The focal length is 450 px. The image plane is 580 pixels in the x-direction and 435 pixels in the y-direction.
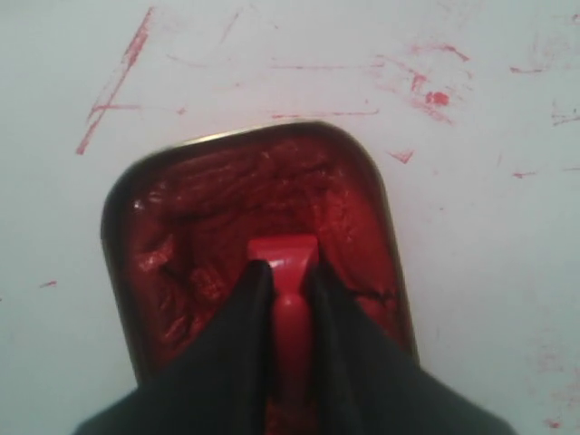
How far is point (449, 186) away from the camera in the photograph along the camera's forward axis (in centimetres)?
15.6

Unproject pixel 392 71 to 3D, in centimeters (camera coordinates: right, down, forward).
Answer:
(3.5, -4.3, 15.3)

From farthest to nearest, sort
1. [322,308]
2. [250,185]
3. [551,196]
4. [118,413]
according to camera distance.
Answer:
[551,196] → [250,185] → [322,308] → [118,413]

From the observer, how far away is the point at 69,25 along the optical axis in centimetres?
14.5

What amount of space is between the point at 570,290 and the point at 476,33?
9.6cm

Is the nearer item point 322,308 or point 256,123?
point 322,308

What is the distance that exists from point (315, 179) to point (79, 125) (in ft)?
0.260

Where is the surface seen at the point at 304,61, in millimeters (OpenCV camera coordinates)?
(5, -46, 151)

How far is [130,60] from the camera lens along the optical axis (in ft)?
0.482

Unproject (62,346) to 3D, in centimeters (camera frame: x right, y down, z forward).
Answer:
(-7.5, 4.9, 15.0)

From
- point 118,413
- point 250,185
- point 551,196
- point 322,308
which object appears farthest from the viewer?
point 551,196

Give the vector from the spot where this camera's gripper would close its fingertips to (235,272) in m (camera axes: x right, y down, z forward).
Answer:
(-0.016, -0.009, 0.017)

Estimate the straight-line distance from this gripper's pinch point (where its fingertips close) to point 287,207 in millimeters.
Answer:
34

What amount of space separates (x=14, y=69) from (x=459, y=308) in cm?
16.9

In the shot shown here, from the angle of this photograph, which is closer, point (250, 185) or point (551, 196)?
point (250, 185)

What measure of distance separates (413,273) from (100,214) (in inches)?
4.27

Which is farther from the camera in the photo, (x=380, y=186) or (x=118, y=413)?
(x=380, y=186)

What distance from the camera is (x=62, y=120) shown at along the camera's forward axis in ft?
0.481

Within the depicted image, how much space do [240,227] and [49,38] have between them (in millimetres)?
87

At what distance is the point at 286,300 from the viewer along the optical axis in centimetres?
10.3

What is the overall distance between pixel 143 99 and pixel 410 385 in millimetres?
120

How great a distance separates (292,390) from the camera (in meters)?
0.101

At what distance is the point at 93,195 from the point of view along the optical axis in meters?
0.148

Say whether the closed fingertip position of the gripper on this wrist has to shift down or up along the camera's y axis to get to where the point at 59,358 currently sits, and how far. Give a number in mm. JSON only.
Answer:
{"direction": "down", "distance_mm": 21}

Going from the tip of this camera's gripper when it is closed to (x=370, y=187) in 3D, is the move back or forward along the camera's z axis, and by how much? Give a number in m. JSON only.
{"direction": "forward", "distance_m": 0.022}

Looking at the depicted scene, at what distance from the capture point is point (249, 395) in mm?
69

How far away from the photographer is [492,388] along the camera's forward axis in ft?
0.528
